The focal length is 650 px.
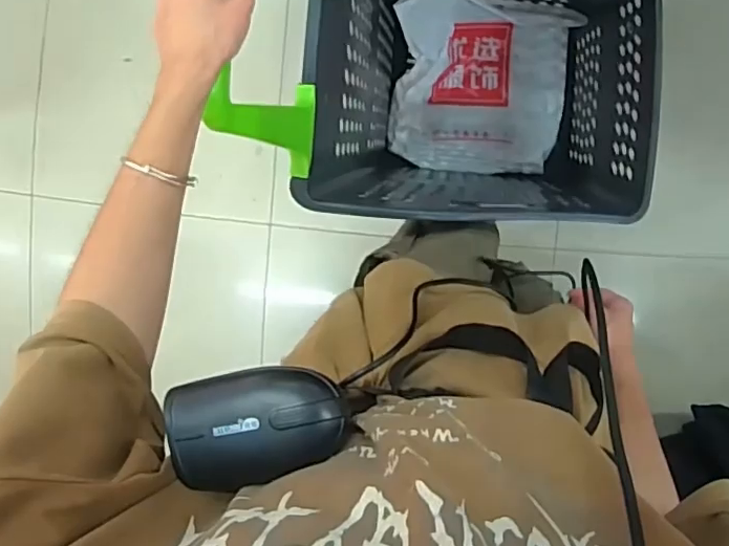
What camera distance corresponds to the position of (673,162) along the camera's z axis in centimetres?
111.6

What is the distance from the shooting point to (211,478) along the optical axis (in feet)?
1.09

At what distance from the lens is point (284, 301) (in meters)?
1.30

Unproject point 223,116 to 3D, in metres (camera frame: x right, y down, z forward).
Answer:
(-0.111, -0.123, 0.492)

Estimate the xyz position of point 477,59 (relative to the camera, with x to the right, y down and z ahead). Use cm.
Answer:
(20.1, -36.6, 106.8)

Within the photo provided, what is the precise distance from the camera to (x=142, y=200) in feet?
1.27

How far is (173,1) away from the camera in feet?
1.34

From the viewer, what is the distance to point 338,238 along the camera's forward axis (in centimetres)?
132.5

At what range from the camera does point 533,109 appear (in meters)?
1.07

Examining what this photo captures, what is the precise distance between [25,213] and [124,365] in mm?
1185

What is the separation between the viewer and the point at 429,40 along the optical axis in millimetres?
994

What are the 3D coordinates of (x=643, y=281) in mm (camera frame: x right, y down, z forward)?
(548, 34, 1189)

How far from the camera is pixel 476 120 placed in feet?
3.63
